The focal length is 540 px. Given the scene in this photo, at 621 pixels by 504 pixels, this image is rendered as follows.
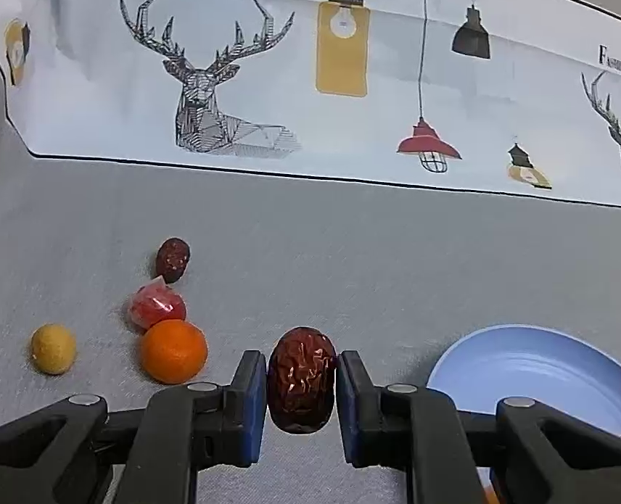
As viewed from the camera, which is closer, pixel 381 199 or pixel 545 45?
pixel 381 199

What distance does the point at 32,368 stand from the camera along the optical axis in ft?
0.89

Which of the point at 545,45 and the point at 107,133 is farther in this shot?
the point at 545,45

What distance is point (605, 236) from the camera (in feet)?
1.84

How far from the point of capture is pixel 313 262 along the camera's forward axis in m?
0.41

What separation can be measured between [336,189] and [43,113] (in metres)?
0.29

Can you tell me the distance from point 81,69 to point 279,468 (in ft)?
1.49

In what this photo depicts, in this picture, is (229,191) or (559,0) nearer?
(229,191)

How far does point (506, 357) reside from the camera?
1.167ft

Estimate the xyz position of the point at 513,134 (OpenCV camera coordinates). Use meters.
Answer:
(0.263, -0.150, 0.650)

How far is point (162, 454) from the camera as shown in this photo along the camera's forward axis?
78 millimetres

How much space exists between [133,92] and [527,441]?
0.53 m

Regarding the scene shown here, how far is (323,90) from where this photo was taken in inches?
22.72

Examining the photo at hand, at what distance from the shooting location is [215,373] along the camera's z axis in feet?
1.01

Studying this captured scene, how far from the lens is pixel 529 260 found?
1.593ft

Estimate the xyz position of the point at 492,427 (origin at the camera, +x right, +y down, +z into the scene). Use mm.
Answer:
(35, 34, 95)

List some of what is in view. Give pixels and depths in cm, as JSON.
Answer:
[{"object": "wrinkled dark red date", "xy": [300, 378], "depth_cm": 14.2}, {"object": "plate", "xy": [538, 365], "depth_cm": 35.8}, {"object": "red wrapped fruit", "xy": [155, 307], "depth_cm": 30.7}, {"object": "white cloth", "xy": [393, 88], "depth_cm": 60.3}, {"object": "yellow fruit", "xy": [53, 349], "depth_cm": 26.6}]

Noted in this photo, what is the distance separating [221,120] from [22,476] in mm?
502
